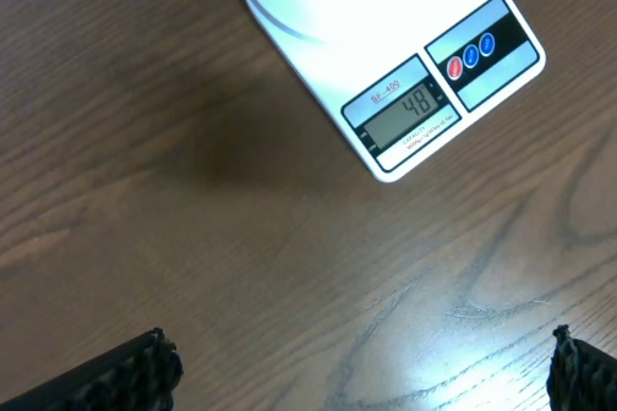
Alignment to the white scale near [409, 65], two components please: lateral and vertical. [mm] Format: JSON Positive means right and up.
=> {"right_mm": 29, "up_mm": 48}
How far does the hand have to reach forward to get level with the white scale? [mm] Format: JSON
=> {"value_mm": 221}
